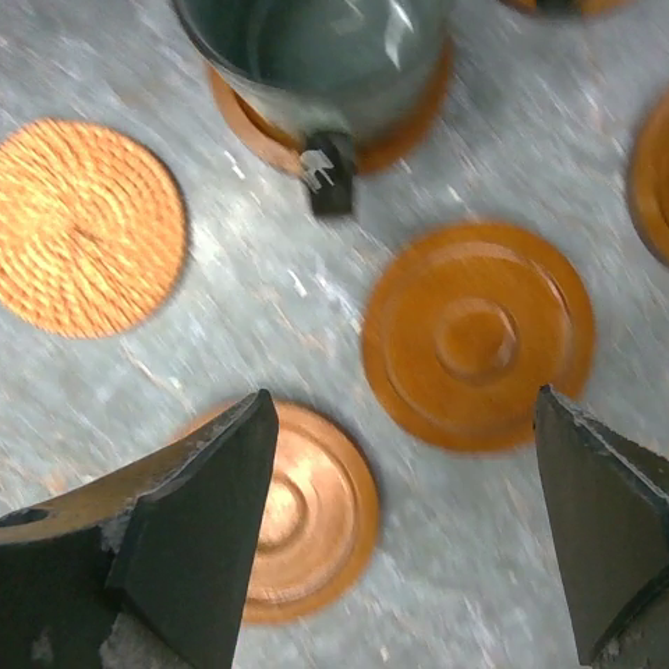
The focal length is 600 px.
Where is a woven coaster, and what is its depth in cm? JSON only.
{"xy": [75, 208], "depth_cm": 27.4}
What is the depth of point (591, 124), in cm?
28.2
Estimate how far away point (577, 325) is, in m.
0.279
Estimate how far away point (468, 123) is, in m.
0.280
